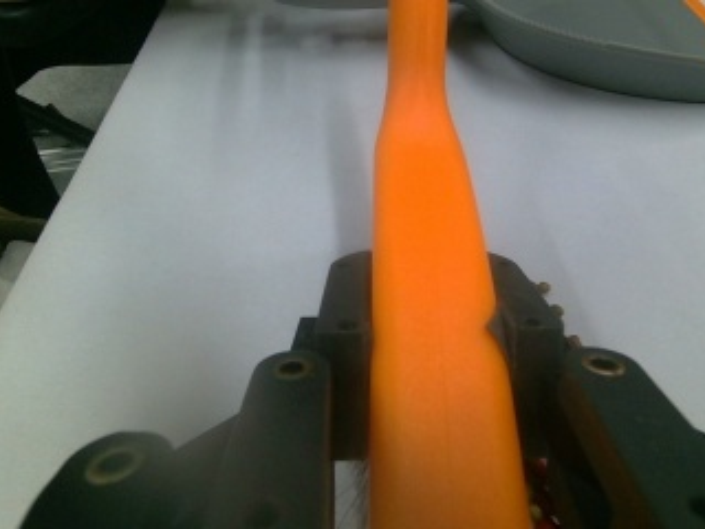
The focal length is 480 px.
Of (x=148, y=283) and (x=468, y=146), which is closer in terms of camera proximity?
(x=148, y=283)

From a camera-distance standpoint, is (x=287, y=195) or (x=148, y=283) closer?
(x=148, y=283)

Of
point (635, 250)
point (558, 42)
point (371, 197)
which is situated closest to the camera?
point (635, 250)

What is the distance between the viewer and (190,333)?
0.16 m

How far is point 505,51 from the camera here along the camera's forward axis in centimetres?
26.1

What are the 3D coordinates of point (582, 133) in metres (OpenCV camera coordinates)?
(0.105, -0.060, 0.212)

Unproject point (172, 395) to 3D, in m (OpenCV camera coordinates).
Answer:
(-0.055, 0.040, 0.149)

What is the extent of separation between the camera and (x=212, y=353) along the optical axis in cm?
15.7

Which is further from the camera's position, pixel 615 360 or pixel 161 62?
pixel 161 62

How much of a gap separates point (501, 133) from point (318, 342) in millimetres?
172

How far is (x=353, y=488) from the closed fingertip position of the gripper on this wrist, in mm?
47

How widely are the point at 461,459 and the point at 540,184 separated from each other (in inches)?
6.07

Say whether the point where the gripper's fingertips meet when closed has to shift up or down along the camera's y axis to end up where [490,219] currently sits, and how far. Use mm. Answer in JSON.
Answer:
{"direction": "up", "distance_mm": 26}

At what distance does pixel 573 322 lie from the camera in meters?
0.15

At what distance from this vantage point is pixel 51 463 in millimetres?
140

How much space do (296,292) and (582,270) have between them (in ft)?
0.33

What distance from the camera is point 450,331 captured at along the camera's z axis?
3.19 inches

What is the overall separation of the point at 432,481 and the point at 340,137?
0.602ft

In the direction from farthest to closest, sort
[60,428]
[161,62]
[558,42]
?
[161,62] → [558,42] → [60,428]

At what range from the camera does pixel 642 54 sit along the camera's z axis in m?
0.20

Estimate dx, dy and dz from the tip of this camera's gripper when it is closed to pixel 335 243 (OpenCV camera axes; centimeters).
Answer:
(-2.1, -1.6, 7.1)

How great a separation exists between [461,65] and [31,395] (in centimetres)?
24.2

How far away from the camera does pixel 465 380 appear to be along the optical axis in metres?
0.07

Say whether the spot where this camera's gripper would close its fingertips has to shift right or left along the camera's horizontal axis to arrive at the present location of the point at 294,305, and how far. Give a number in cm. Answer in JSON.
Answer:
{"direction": "left", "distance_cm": 3.5}

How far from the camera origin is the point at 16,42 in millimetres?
282

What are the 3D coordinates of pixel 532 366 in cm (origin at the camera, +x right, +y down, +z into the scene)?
(2.9, 1.7, 7.6)

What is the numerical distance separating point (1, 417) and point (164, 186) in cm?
10.6
